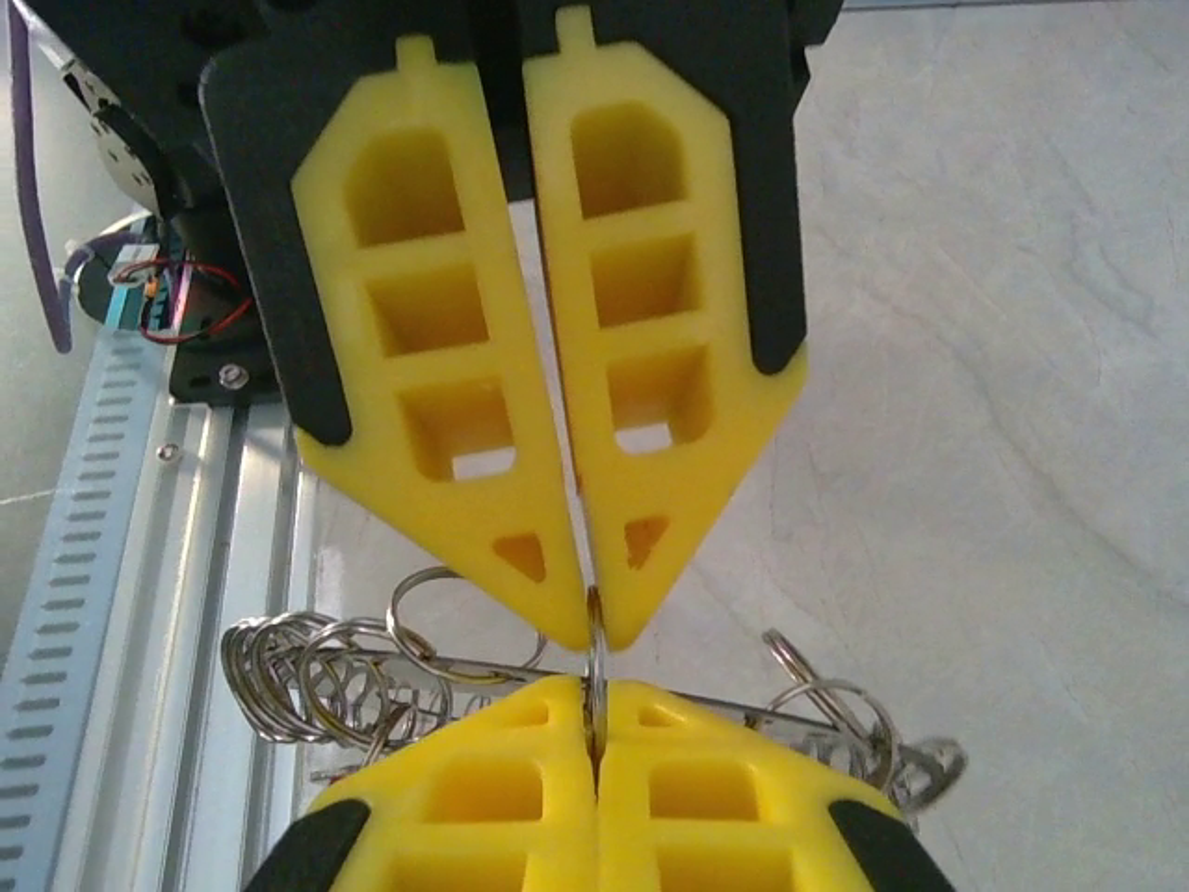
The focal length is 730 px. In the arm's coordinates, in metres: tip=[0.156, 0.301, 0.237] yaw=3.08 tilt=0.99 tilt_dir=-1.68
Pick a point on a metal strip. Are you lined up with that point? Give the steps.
Metal strip: pixel (47, 686)
Where the gripper would land if lowered straight down: (562, 825)
Gap right in the image ≈ -0.222 m
Gap up in the image ≈ 0.054 m
Image right, in the arm's axes = (cos(yaw), sin(yaw)) = (cos(3.08), sin(3.08)) = (-0.998, 0.062)
Image up, in the arm's axes = (-sin(yaw), cos(yaw)) = (-0.062, -0.998)
Move = gap right × image right + gap up × image up = -0.222 × (-0.998, 0.062) + 0.054 × (-0.062, -0.998) = (0.218, -0.068) m
New position = tip + move = (0.156, 0.301) + (0.218, -0.068) = (0.374, 0.233) m
Length of the move = √(0.218² + (-0.068)²) = 0.228 m
Lined up (within 0.02 m)? 0.228 ≥ 0.02, so no
